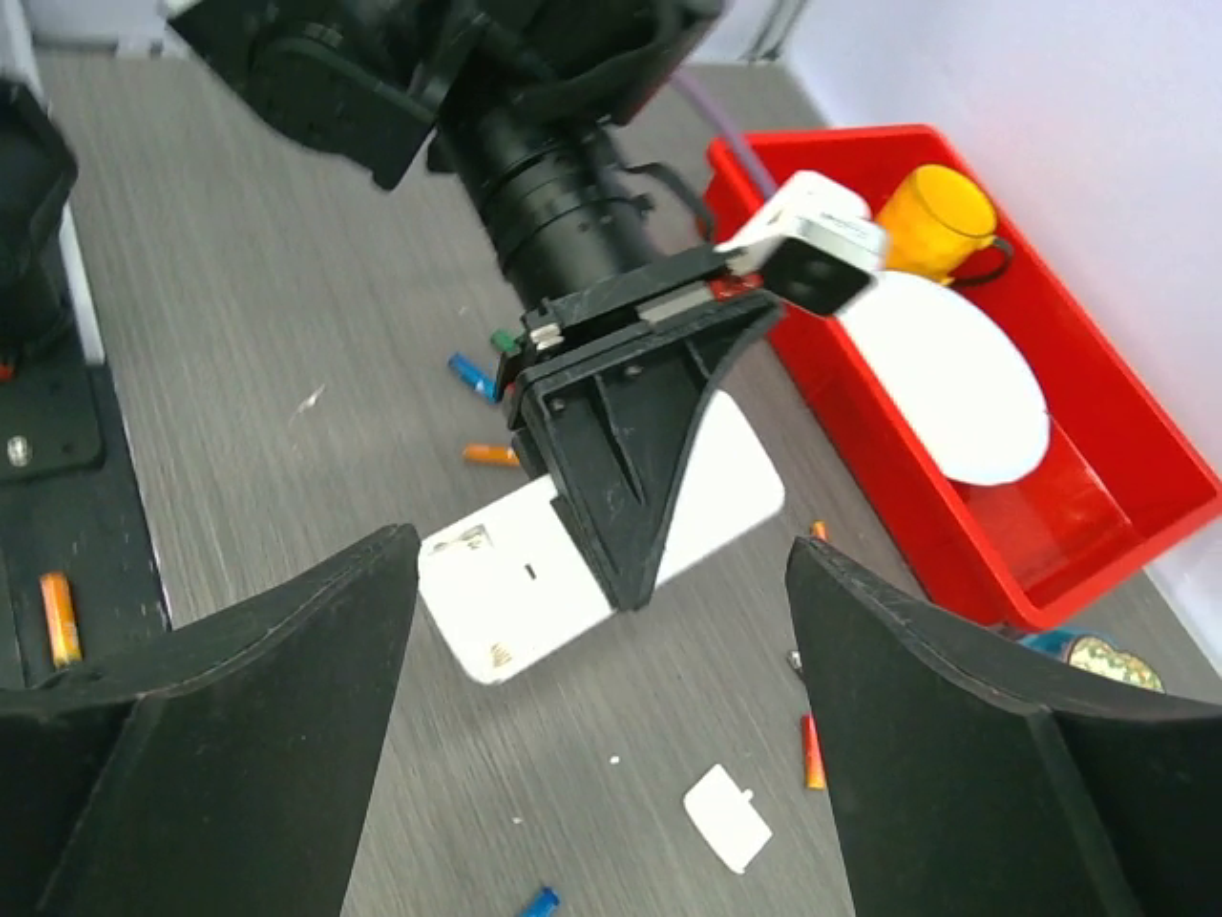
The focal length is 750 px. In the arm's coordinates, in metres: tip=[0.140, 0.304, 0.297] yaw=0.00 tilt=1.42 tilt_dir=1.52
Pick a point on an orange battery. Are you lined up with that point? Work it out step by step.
Orange battery: at (58, 597)
Going straight down, the gripper lands at: (511, 662)
Error right in the image: about -0.186 m
Error up in the image: about 0.063 m
Image right, in the arm's axes = (cos(yaw), sin(yaw)) = (cos(0.00), sin(0.00)) = (1.000, 0.000)
Image up, in the arm's axes = (-sin(yaw), cos(yaw)) = (0.000, 1.000)
Move = error right * image right + error up * image up = -0.186 * (1.000, 0.000) + 0.063 * (0.000, 1.000) = (-0.186, 0.063) m
Goal = tip + move = (0.140, 0.304) + (-0.186, 0.063) = (-0.046, 0.367) m
Distance to move = sqrt((-0.186)^2 + 0.063^2) = 0.196 m
Lined up (within 0.02 m)? 0.196 >= 0.02, so no
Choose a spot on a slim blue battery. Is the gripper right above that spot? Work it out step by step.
Slim blue battery: at (461, 363)
Going straight down, the gripper lands at: (511, 662)
Error right in the image: about -0.013 m
Error up in the image: about 0.245 m
Image right, in the arm's axes = (cos(yaw), sin(yaw)) = (cos(0.00), sin(0.00)) = (1.000, 0.000)
Image up, in the arm's axes = (-sin(yaw), cos(yaw)) = (0.000, 1.000)
Move = error right * image right + error up * image up = -0.013 * (1.000, 0.000) + 0.245 * (0.000, 1.000) = (-0.013, 0.245) m
Goal = tip + move = (0.140, 0.304) + (-0.013, 0.245) = (0.127, 0.549) m
Distance to move = sqrt((-0.013)^2 + 0.245^2) = 0.245 m
Lined up (within 0.02 m)? 0.245 >= 0.02, so no
